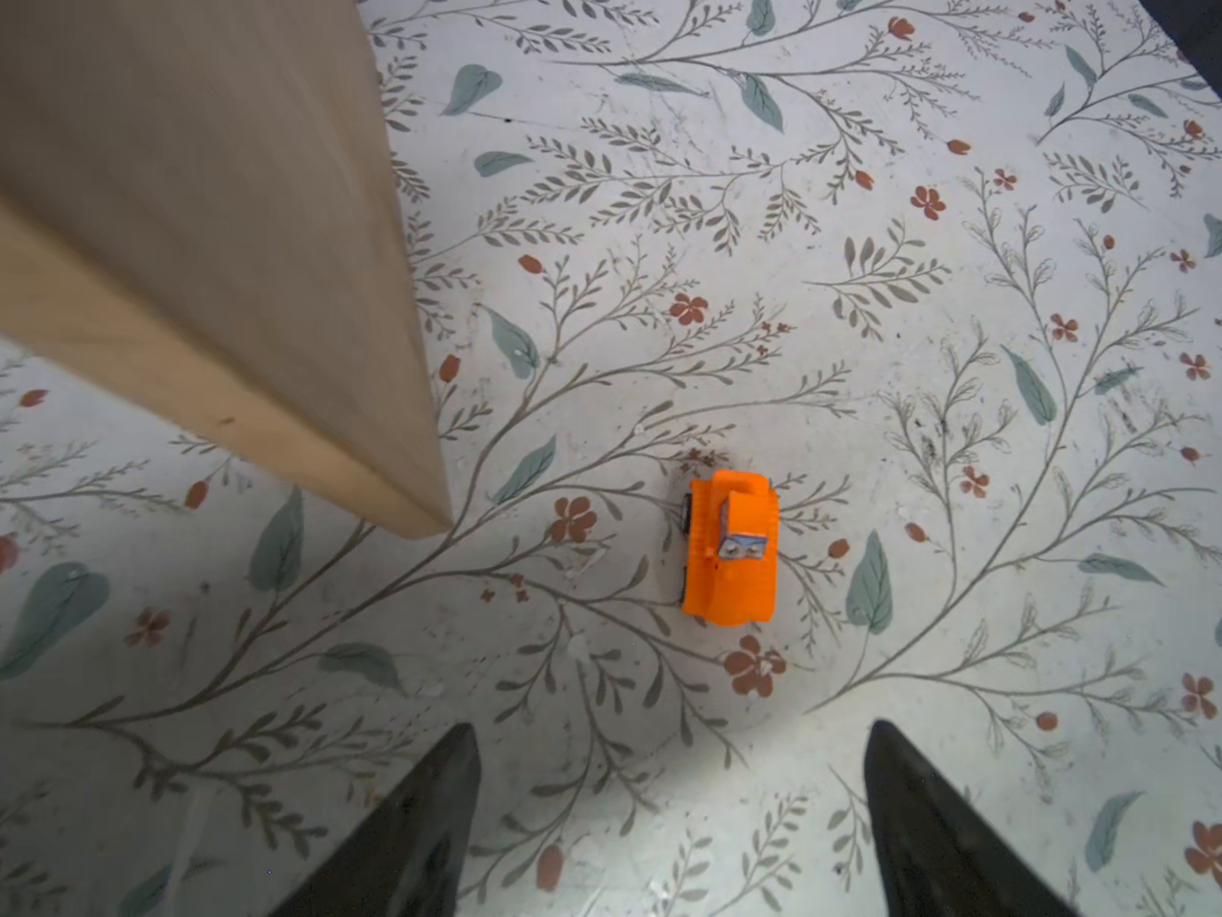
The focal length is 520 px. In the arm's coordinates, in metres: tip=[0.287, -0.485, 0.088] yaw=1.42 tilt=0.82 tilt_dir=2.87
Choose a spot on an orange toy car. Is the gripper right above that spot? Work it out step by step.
Orange toy car: pixel (729, 556)
Spot straight below the gripper: (636, 715)
Error right in the image: about 0.025 m
Error up in the image: about 0.042 m
Image right, in the arm's axes = (cos(yaw), sin(yaw)) = (cos(1.42), sin(1.42)) = (0.150, 0.989)
Image up, in the arm's axes = (-sin(yaw), cos(yaw)) = (-0.989, 0.150)
Move = error right * image right + error up * image up = 0.025 * (0.150, 0.989) + 0.042 * (-0.989, 0.150) = (-0.038, 0.031) m
Goal = tip + move = (0.287, -0.485) + (-0.038, 0.031) = (0.249, -0.454) m
Length of the move = sqrt((-0.038)^2 + 0.031^2) = 0.049 m
Lined up (within 0.02 m)? 0.049 >= 0.02, so no
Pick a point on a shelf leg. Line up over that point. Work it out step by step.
Shelf leg: pixel (214, 238)
Spot straight below the gripper: (636, 715)
Error right in the image: about -0.067 m
Error up in the image: about 0.067 m
Image right, in the arm's axes = (cos(yaw), sin(yaw)) = (cos(1.42), sin(1.42)) = (0.150, 0.989)
Image up, in the arm's axes = (-sin(yaw), cos(yaw)) = (-0.989, 0.150)
Move = error right * image right + error up * image up = -0.067 * (0.150, 0.989) + 0.067 * (-0.989, 0.150) = (-0.076, -0.056) m
Goal = tip + move = (0.287, -0.485) + (-0.076, -0.056) = (0.211, -0.541) m
Length of the move = sqrt((-0.076)^2 + (-0.056)^2) = 0.094 m
Lined up to begin with (within 0.02 m)? 0.094 >= 0.02, so no
